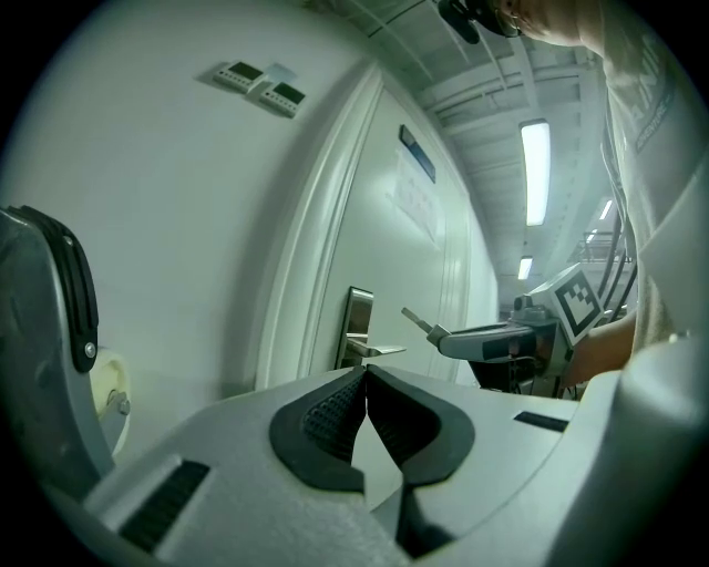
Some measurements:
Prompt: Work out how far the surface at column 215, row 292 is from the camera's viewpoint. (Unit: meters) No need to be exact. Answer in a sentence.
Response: Seen from the camera, the surface at column 215, row 292 lies at a depth of 0.19 m.

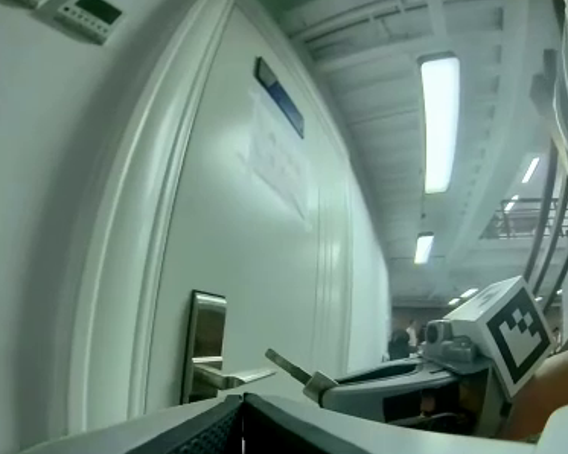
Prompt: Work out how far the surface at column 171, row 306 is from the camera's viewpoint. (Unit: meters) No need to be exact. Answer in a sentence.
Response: Seen from the camera, the surface at column 171, row 306 lies at a depth of 0.27 m.

